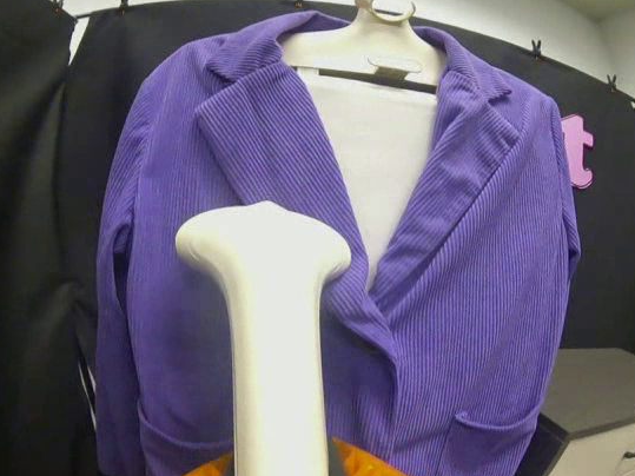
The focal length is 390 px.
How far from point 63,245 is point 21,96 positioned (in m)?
0.502

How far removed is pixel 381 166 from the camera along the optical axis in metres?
0.312

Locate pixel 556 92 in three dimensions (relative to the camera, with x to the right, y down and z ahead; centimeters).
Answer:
(84.4, -63.0, 107.9)

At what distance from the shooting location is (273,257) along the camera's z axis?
0.152 metres

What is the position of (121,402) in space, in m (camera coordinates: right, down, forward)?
(-0.179, 0.167, 0.289)

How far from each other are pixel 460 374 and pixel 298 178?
0.220m

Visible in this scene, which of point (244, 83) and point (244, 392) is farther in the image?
point (244, 83)

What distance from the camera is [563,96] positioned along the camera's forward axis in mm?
1081

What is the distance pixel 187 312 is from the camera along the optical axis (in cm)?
26.5

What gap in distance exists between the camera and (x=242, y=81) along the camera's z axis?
0.927 feet

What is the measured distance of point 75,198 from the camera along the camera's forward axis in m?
0.902

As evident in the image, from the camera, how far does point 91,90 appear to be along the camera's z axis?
0.910 m

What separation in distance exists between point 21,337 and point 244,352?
0.957 metres

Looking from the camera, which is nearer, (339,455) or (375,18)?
(339,455)

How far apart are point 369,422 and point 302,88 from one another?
31.1 centimetres

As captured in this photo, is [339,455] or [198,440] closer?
[339,455]

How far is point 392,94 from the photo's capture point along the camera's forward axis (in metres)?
0.327
